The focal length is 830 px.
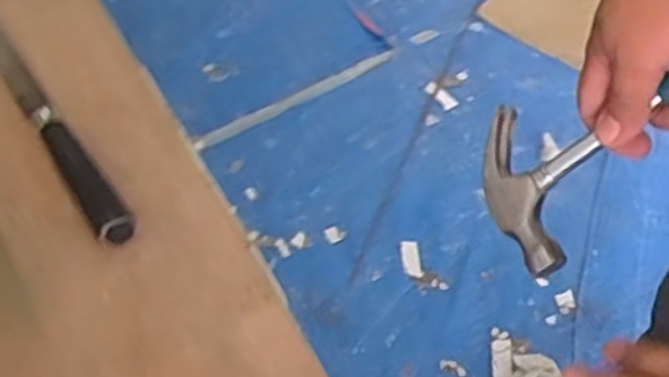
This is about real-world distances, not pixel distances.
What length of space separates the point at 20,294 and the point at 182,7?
1177 millimetres

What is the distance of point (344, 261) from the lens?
1267mm

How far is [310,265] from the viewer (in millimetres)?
1266

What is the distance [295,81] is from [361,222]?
0.331m

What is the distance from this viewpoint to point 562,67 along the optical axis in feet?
4.872

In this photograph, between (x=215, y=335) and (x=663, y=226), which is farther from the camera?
(x=663, y=226)

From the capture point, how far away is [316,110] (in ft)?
4.811

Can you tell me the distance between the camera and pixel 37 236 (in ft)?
1.790

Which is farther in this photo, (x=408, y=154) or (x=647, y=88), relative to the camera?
(x=408, y=154)

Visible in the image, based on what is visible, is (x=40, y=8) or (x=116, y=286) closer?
(x=116, y=286)

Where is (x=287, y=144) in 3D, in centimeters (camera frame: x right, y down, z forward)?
(-7.7, -7.4, 141.5)

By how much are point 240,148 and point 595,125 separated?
0.994 metres

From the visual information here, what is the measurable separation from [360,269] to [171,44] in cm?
58.7

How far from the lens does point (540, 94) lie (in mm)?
1461

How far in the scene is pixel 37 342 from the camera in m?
0.488

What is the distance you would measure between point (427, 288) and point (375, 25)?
0.576 meters

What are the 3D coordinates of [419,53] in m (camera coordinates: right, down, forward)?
(0.158, -0.250, 1.544)

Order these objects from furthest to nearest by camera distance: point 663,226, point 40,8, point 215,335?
point 663,226, point 40,8, point 215,335

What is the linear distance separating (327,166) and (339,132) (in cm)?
7.7

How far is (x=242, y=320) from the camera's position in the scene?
496mm

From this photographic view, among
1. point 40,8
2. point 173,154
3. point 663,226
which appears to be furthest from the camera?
point 663,226

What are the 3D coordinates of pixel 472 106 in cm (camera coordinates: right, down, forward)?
(24.4, -14.6, 146.3)

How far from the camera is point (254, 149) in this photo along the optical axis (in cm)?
140.7
